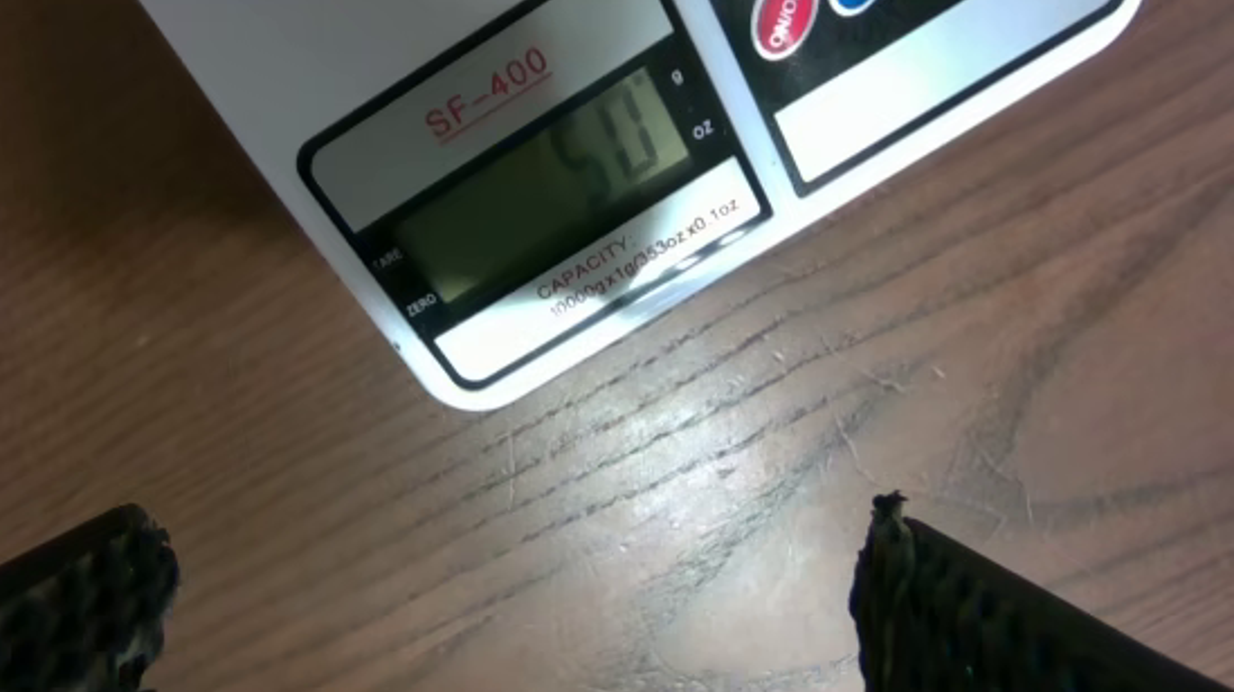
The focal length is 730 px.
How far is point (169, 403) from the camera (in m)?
0.157
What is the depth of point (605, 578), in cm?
17.5
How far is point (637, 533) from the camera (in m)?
0.172
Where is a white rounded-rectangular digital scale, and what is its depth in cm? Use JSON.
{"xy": [556, 90], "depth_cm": 12.4}
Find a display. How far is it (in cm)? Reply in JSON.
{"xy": [522, 212], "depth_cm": 13.1}
